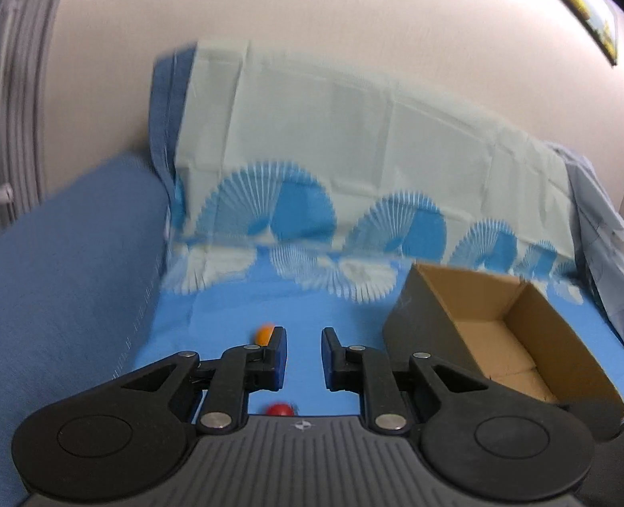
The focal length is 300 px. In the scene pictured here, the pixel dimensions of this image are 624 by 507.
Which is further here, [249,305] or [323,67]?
[323,67]

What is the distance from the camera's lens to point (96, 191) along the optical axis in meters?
0.336

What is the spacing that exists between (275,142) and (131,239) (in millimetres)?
314

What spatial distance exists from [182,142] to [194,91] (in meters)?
0.100

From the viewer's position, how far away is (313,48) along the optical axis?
1.935 ft

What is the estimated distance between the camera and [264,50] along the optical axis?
18.46 inches

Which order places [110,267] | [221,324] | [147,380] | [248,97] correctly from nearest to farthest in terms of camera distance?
[147,380], [110,267], [221,324], [248,97]

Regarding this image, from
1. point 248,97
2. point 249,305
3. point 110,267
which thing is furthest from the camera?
point 248,97

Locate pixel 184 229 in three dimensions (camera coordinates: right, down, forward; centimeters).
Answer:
(-24.1, -4.7, 52.5)

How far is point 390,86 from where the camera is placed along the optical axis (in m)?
0.538

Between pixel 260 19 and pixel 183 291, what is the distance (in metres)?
0.629

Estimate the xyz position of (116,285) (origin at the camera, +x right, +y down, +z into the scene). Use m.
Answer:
(-0.211, 0.033, 0.269)

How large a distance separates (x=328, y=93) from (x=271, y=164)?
0.182m

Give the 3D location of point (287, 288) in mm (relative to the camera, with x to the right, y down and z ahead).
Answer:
(-43, 60, 508)

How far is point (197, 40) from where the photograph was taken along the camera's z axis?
529 mm

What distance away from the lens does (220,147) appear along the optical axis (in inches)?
19.48

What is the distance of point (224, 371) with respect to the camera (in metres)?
0.082

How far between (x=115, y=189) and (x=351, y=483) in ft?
1.510

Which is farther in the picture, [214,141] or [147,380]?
[214,141]

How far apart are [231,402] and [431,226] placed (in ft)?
2.223

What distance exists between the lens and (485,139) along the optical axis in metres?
0.626

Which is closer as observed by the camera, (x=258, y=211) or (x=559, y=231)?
(x=258, y=211)

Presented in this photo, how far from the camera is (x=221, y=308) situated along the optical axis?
0.425 metres
